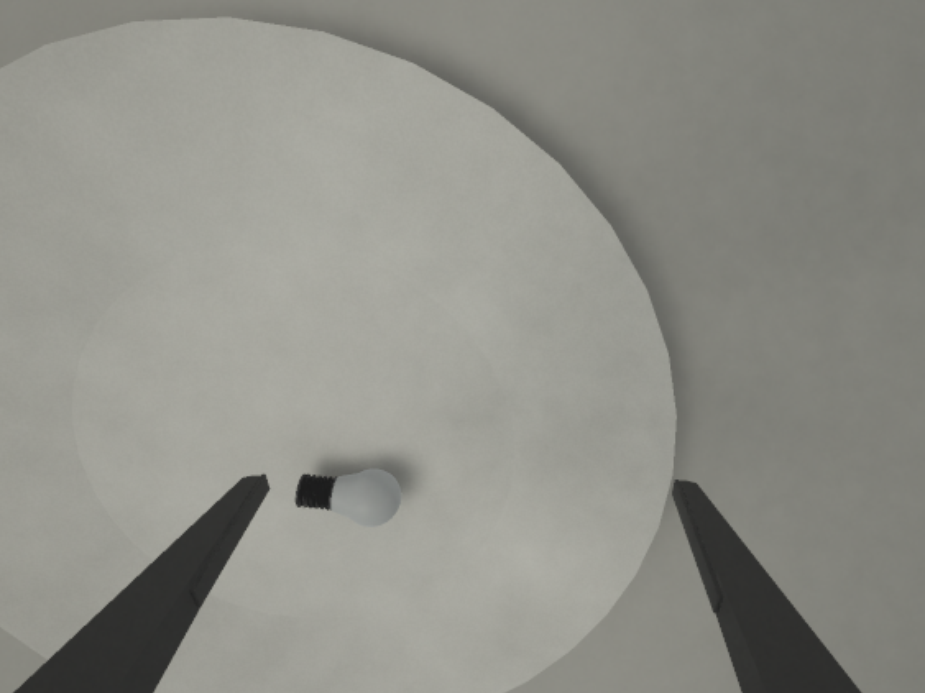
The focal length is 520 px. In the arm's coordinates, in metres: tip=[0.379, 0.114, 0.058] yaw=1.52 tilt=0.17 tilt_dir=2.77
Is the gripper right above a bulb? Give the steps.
Bulb: at (352, 496)
Going straight down, the gripper lands at: (476, 376)
Error right in the image ~ -0.042 m
Error up in the image ~ -0.037 m
Image right, in the arm's axes = (cos(yaw), sin(yaw)) = (cos(1.52), sin(1.52)) = (0.051, 0.999)
Image up, in the arm's axes = (-sin(yaw), cos(yaw)) = (-0.999, 0.051)
Move = error right * image right + error up * image up = -0.042 * (0.051, 0.999) + (-0.037) * (-0.999, 0.051) = (0.035, -0.044) m
New position = tip + move = (0.379, 0.114) + (0.035, -0.044) = (0.414, 0.070) m
Distance to move = sqrt(0.035**2 + (-0.044)**2) = 0.056 m
Lined up (within 0.02 m)? 0.056 >= 0.02, so no
